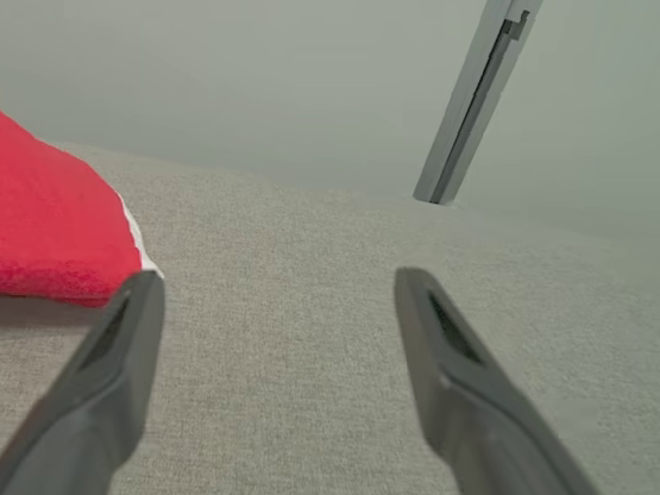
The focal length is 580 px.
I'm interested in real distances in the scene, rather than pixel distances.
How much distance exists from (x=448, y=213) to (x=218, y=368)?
0.930ft

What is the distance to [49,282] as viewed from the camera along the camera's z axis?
23.7 centimetres

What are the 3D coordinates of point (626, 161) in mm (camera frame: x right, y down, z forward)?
(422, -124, 857)

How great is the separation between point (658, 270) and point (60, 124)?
66.8 centimetres

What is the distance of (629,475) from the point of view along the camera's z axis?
27.5 cm

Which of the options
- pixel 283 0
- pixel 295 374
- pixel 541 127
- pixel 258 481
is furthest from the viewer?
pixel 541 127

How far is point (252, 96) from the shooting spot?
727 mm

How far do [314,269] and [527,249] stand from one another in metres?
0.199

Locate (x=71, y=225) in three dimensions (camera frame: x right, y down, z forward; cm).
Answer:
(-11.8, -1.0, 26.0)

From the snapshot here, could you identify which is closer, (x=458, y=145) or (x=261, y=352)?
(x=261, y=352)

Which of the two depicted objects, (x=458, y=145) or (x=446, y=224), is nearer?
(x=446, y=224)

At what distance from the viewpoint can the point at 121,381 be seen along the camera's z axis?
3.11 inches

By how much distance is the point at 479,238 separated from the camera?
45.9cm

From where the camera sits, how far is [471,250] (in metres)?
0.438

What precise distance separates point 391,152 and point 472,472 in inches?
29.14

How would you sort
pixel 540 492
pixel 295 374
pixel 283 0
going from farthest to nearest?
pixel 283 0 > pixel 295 374 > pixel 540 492

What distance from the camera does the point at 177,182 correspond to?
420mm

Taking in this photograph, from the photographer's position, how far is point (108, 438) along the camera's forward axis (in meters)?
0.077

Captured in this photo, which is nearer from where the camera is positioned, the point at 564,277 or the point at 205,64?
the point at 564,277

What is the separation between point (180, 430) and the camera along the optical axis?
23.0cm

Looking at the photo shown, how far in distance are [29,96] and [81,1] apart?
0.136 meters

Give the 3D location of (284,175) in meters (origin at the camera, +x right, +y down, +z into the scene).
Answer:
(-0.062, -0.098, 0.789)

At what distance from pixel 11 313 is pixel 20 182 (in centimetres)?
6.0
